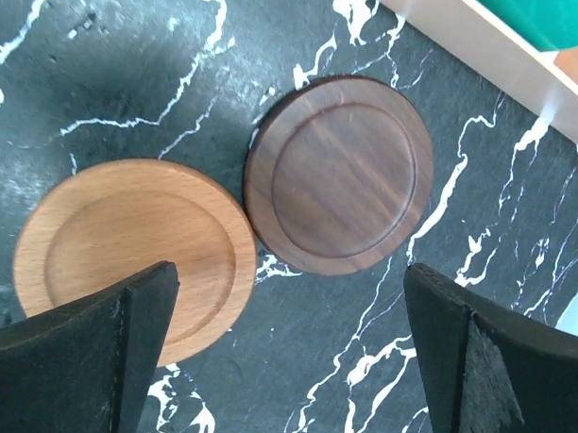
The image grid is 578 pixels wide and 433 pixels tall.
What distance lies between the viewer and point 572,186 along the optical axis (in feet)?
0.769

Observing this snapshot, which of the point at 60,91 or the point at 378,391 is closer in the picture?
the point at 60,91

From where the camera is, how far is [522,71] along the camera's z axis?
0.163 m

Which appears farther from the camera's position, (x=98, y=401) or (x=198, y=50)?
(x=198, y=50)

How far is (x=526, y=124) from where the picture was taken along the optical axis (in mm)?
208

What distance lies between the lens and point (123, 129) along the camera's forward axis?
151 millimetres

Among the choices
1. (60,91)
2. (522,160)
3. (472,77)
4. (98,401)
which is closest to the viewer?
(98,401)

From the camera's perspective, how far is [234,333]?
195 mm

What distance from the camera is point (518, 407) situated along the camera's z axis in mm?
68

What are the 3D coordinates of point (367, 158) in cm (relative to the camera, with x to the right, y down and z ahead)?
(3.5, -2.6, 18.0)

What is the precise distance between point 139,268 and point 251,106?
0.078 metres

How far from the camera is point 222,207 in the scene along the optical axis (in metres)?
0.164

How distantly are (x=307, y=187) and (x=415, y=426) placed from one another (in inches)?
7.42

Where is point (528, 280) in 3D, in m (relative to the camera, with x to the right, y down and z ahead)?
(0.151, 0.041, 0.249)

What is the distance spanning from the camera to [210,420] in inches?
8.12

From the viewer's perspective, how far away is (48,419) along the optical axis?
77mm

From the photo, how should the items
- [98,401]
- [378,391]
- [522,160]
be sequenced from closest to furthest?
[98,401] < [522,160] < [378,391]

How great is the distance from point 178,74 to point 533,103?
16.5cm

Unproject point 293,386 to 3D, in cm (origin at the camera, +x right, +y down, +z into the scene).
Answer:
(0.2, 9.0, 21.6)

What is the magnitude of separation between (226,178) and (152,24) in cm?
6.1

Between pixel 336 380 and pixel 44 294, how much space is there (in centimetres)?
15.0

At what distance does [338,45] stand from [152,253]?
0.111 m
